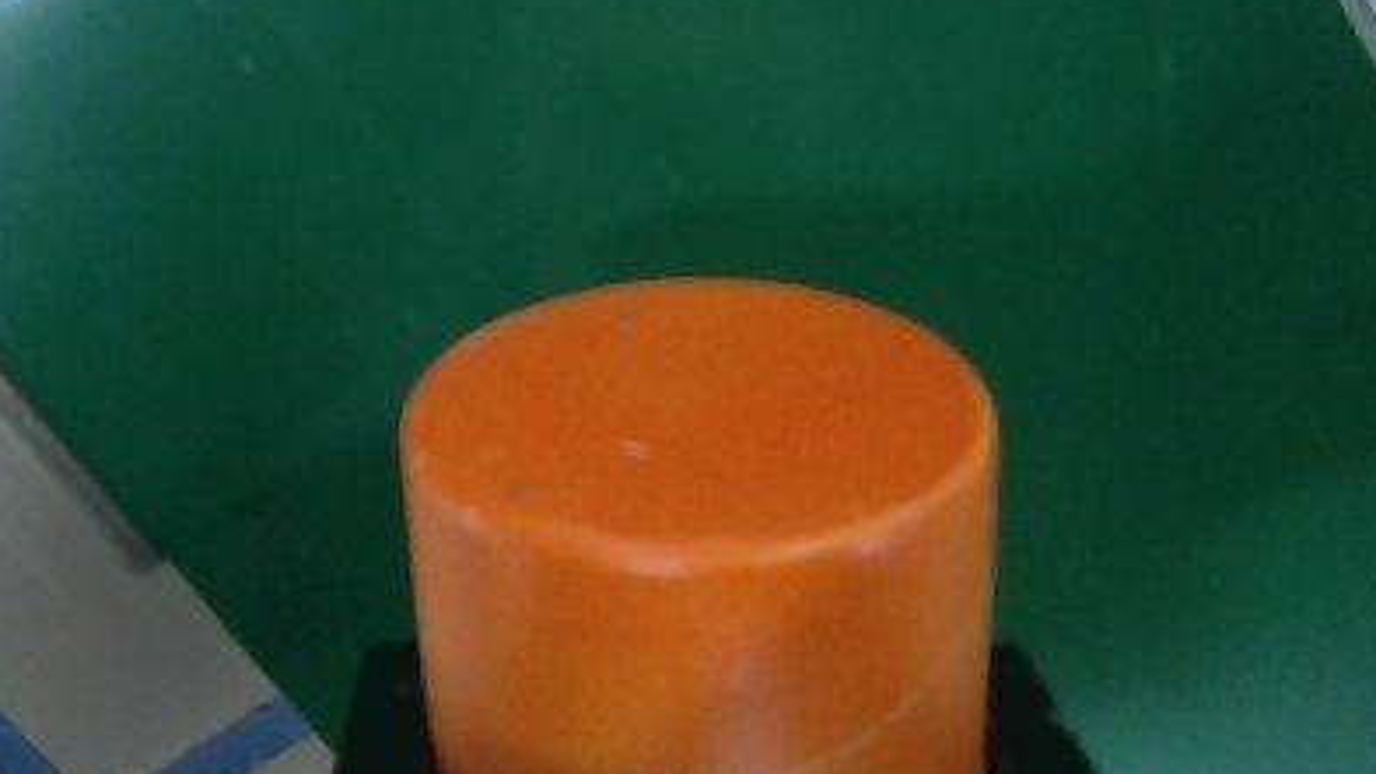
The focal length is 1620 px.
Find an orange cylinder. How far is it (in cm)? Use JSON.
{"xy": [705, 499], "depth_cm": 12.0}
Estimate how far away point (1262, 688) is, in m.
0.197
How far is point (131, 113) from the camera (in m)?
0.182
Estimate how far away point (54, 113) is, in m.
0.183
